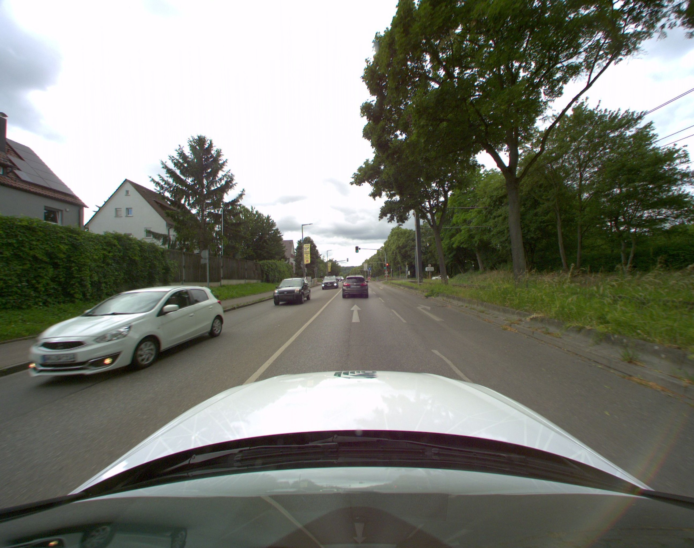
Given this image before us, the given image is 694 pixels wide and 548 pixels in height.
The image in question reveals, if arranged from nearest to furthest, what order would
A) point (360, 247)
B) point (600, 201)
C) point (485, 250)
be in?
point (600, 201)
point (485, 250)
point (360, 247)

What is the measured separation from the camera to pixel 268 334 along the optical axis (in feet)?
22.9

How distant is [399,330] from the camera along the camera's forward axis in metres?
6.95

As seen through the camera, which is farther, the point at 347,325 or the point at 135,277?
the point at 135,277

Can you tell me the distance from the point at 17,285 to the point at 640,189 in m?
29.8

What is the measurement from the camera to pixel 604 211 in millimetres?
17821

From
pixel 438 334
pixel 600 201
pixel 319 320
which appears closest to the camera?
pixel 438 334

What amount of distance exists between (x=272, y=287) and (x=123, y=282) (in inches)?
668

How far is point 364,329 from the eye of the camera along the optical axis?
703 centimetres

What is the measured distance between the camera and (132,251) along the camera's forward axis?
13010 mm

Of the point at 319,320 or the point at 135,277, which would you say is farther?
the point at 135,277

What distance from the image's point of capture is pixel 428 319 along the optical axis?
8389 mm

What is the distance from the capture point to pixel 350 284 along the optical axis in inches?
665

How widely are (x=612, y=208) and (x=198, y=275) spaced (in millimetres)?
28590

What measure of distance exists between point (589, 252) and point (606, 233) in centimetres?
370

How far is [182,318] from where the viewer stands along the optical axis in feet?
19.2

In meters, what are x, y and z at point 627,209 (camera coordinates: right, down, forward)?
(18.38, -4.11, 17.30)

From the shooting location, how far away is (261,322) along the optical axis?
30.4 feet

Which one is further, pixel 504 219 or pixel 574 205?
pixel 504 219

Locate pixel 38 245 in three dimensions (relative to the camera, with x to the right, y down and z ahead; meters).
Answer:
(-11.08, -0.94, 9.18)

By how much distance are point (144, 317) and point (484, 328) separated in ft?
26.1

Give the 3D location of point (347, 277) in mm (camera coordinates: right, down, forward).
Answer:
(-307, 355, 17164)

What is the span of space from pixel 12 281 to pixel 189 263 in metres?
10.0
